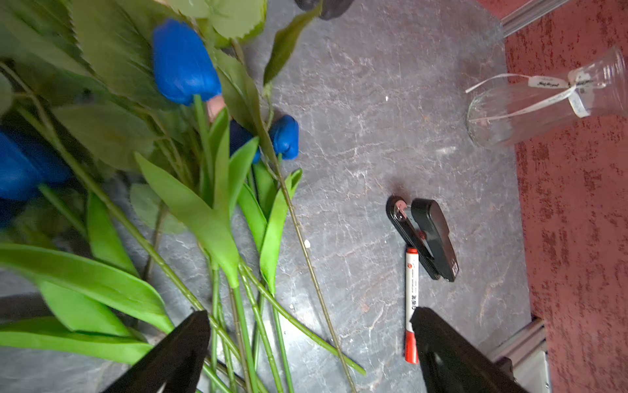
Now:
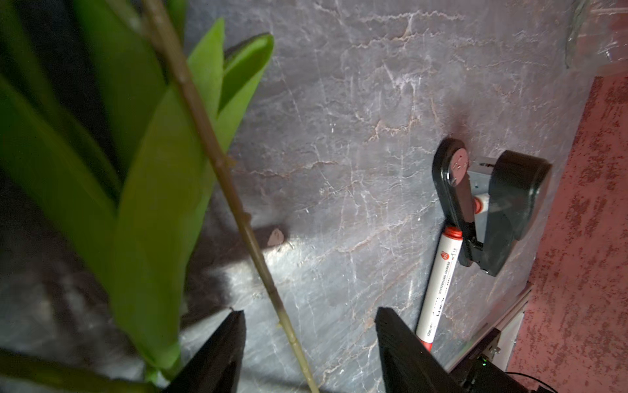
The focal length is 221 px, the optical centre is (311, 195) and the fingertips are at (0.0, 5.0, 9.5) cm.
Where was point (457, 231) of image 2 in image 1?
[413, 249]
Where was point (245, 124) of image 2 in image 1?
[294, 198]
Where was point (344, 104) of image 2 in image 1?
[331, 186]
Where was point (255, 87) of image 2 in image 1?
[297, 185]
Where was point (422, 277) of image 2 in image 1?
[399, 283]
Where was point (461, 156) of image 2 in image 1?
[401, 204]
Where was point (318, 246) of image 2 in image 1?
[326, 250]
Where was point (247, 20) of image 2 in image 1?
[293, 165]
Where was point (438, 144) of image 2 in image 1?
[386, 199]
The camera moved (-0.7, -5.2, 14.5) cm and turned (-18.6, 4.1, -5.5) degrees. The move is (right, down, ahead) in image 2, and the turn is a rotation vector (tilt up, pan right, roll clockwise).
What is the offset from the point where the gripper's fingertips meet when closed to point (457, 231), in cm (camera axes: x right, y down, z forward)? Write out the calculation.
Same point in image 1: (413, 249)
Lens distortion: small
Corrected for the turn = (413, 249) rotated by (18.6, -4.1, 5.5) degrees = (390, 184)
Shift in x = 390 − 457 = -67 px
Pixels from centre = 390 − 311 = 79 px
Depth = (focal length × move right − pixels from centre × move ahead) / shift = (221 × (-0.7) − 79 × 14.5) / (-67) = (-154.7 − 1145.5) / (-67) = -1300.2 / (-67) = 19.4 cm
Right of the camera ≈ 12.8 cm
Down from the camera ≈ 3.0 cm
Offset = (right, down, depth) − fingertips = (12.8, 3.0, 19.4) − (0.0, 5.0, 9.5) = (12.8, -2.0, 9.9) cm
Is that point where the fingertips would close? no
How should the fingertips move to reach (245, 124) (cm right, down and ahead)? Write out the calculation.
Same point in image 1: (294, 198)
Lens distortion: small
Corrected for the turn = (294, 198) rotated by (18.6, -4.1, 5.5) degrees = (280, 121)
Shift in x = 280 − 245 = 35 px
Pixels from centre = 280 − 311 = -31 px
Depth = (focal length × move right − pixels from centre × move ahead) / shift = (221 × (-0.7) − (-31) × 14.5) / 35 = (-154.7 − (-449.5)) / 35 = 294.8 / 35 = 8.4 cm
Right of the camera ≈ -2.5 cm
Down from the camera ≈ -2.5 cm
Offset = (right, down, depth) − fingertips = (-2.5, -2.5, 8.4) − (0.0, 5.0, 9.5) = (-2.5, -7.5, -1.1) cm
Is that point where the fingertips would close? no
